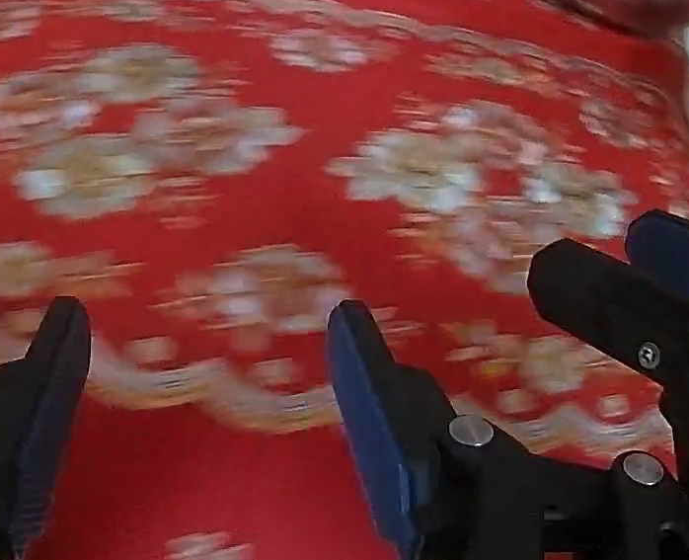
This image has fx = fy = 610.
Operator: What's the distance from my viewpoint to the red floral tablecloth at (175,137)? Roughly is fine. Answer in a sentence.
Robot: Its depth is about 28cm.
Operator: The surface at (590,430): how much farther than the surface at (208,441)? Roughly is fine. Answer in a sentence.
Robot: That's about 4cm.
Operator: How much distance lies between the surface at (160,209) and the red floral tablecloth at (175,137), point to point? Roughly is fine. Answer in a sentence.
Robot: They're about 5cm apart.
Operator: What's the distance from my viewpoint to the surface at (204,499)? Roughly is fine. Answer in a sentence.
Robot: It's about 20cm away.
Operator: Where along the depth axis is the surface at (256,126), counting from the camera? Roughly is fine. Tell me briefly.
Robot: Roughly 30cm from the viewpoint.
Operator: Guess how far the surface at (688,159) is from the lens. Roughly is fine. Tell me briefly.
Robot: Roughly 37cm from the viewpoint.
